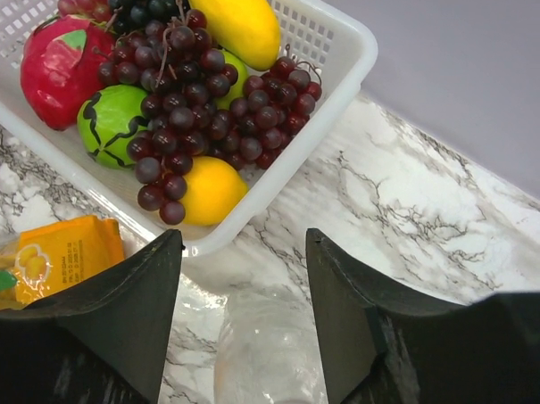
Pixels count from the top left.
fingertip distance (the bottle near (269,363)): 0.20 meters
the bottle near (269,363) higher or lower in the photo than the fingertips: lower
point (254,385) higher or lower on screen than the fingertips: lower
